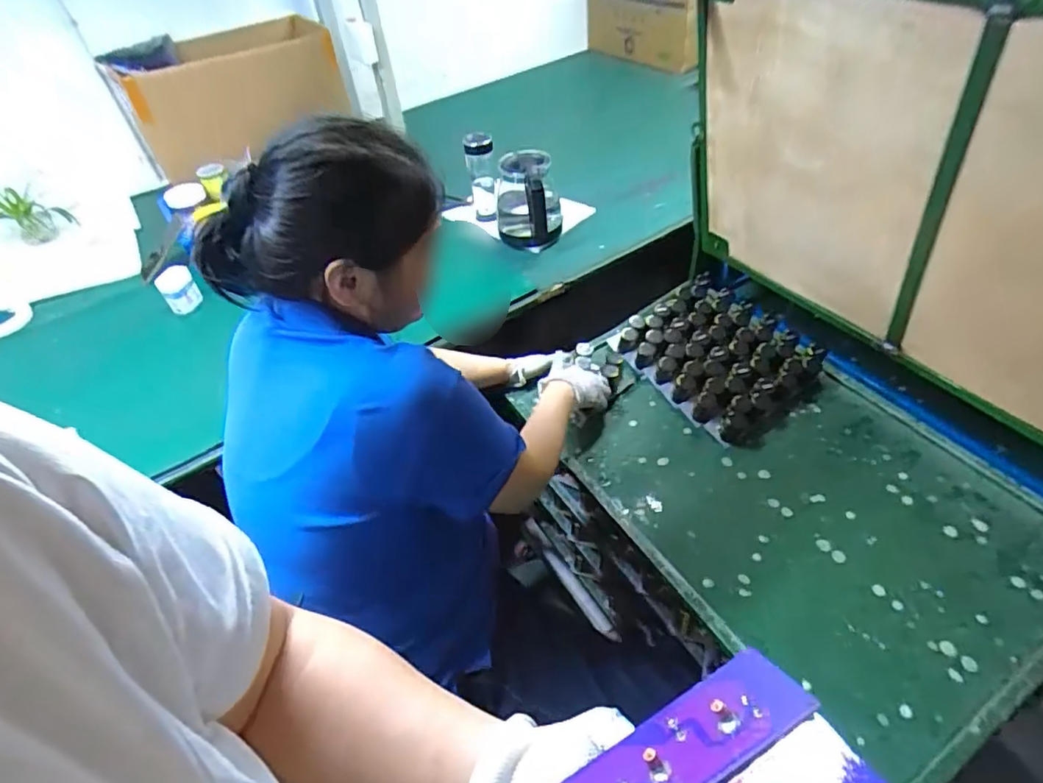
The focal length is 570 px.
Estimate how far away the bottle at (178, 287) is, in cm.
119.0
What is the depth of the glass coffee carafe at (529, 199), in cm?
125.3
